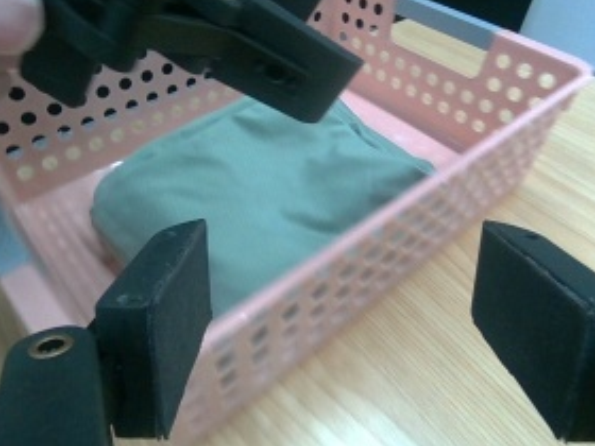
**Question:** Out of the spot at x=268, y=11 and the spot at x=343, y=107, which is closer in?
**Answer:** The spot at x=268, y=11.

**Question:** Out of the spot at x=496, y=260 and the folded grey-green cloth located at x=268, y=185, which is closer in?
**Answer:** The spot at x=496, y=260.

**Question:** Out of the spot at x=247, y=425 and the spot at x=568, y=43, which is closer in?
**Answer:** The spot at x=247, y=425.

